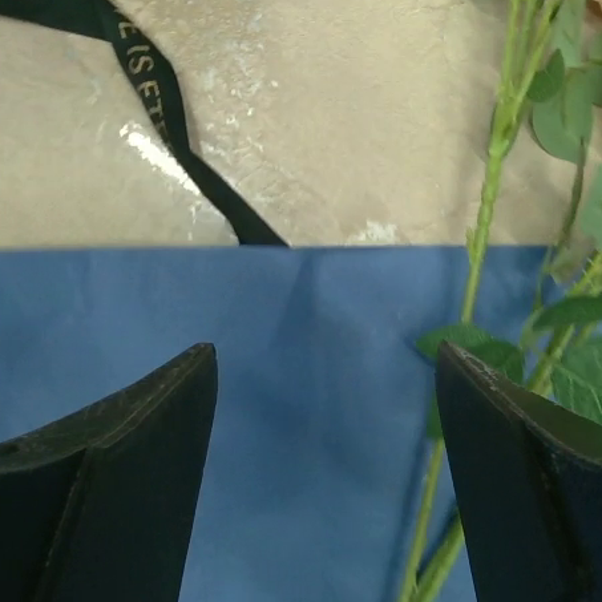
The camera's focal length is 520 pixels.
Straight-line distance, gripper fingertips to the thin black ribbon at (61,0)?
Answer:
around 0.191 m
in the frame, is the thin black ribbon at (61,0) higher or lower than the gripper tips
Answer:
higher
